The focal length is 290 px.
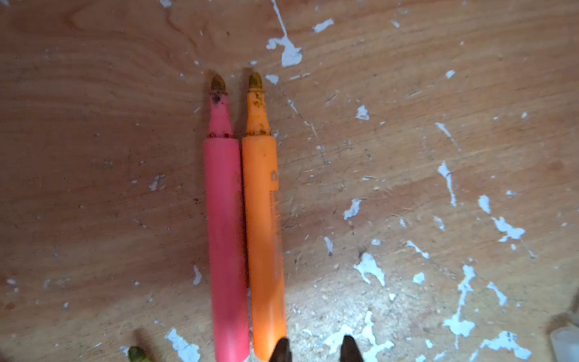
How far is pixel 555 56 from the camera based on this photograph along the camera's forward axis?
0.146 m

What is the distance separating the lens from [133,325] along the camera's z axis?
137mm

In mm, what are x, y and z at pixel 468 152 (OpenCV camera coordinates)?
(95, -14, 144)

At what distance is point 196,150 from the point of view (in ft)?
0.450

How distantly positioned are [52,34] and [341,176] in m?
0.139

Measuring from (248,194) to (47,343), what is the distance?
0.364 feet

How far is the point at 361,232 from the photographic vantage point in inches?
5.60

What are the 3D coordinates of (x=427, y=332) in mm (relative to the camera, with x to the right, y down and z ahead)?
(74, 76, 145)

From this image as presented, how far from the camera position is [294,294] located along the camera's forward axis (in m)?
0.141

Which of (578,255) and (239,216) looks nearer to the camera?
(239,216)

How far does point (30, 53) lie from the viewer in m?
0.132

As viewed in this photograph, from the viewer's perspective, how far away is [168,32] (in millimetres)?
135

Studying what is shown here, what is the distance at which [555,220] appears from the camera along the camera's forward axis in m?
0.148

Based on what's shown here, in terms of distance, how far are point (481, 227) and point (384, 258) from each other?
5.6 centimetres

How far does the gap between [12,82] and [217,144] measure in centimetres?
9.1

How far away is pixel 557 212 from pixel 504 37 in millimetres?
94

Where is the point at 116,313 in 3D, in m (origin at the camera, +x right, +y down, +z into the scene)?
(-0.079, 0.057, 0.137)

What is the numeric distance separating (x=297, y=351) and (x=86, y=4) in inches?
6.98

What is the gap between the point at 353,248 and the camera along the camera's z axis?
142 millimetres
